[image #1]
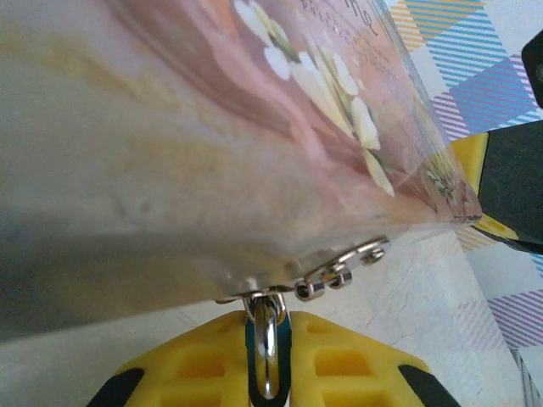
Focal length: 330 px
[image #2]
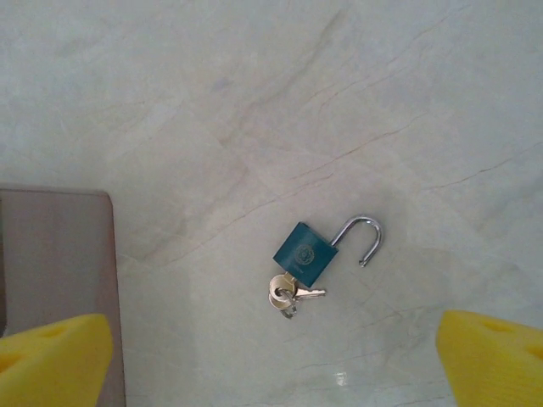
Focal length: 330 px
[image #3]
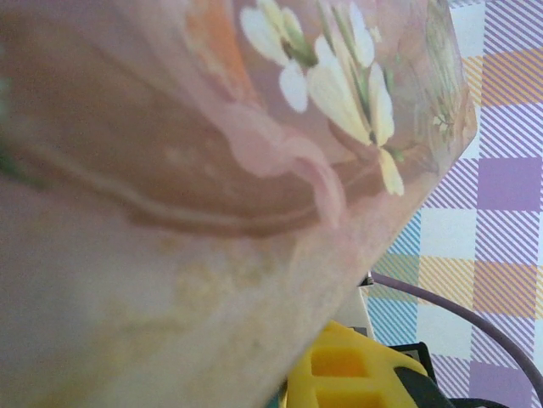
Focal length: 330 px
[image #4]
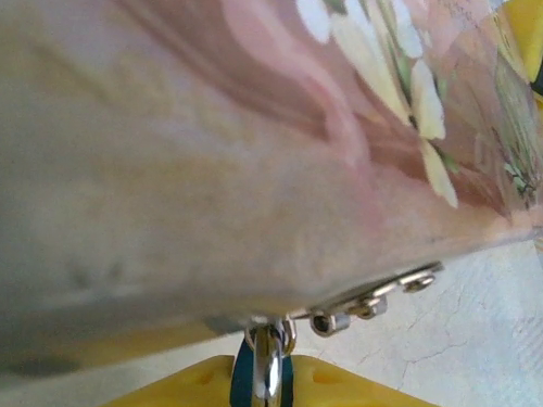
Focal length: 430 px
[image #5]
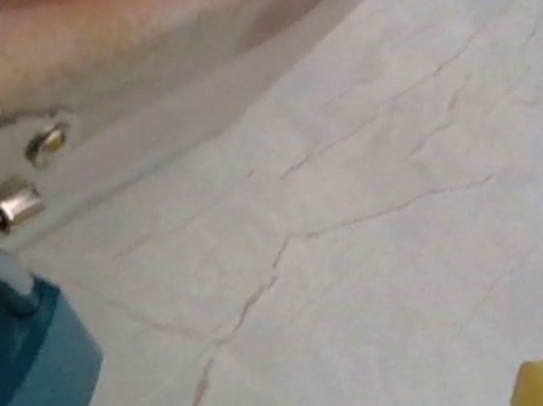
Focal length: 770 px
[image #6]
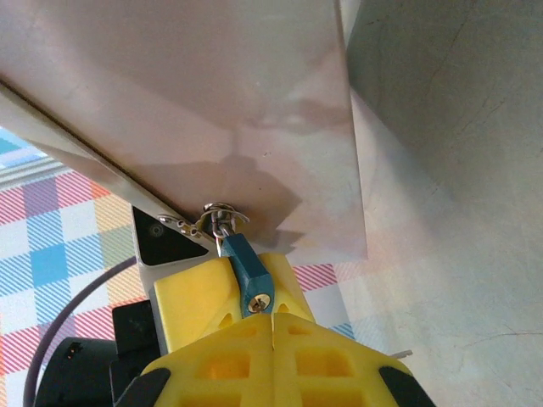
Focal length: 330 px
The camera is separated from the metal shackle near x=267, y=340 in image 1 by 6.9 centimetres.
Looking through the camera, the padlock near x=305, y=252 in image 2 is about 17.0 centimetres away.
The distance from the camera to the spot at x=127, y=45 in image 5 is 6.8 centimetres.
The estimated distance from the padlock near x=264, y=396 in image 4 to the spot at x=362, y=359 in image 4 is 12.9 centimetres.
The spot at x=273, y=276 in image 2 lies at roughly 18.4 centimetres from the camera.
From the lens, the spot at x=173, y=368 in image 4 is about 11.2 centimetres away.
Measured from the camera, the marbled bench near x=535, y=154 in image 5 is 26.9 centimetres away.
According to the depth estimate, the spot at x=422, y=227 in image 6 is 22.4 centimetres from the camera.
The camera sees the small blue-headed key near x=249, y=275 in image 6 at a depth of 10.4 centimetres.
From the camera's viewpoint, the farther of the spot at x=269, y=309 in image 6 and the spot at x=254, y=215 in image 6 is the spot at x=254, y=215 in image 6.
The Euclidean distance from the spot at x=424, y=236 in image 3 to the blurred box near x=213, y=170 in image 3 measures 63.1 centimetres.
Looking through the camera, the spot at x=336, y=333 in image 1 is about 7.6 centimetres away.
